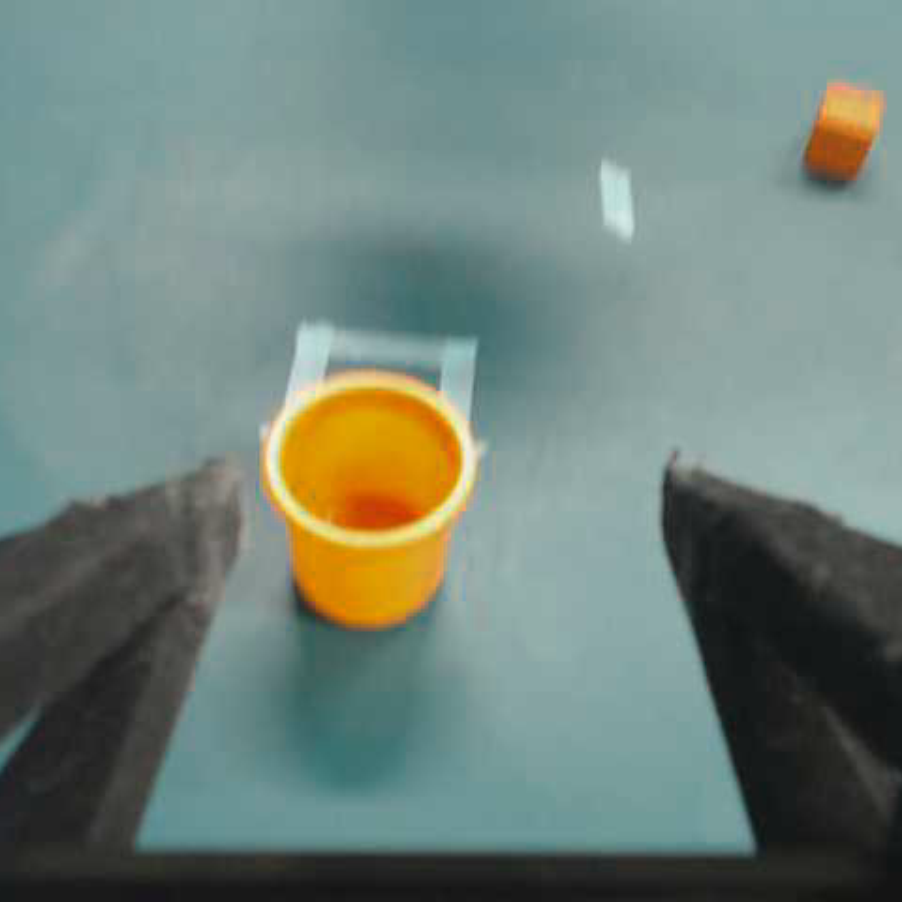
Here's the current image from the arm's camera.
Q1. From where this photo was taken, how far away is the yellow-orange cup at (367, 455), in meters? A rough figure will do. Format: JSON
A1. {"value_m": 0.36}

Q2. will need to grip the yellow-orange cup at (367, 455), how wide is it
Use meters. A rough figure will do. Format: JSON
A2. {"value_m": 0.05}

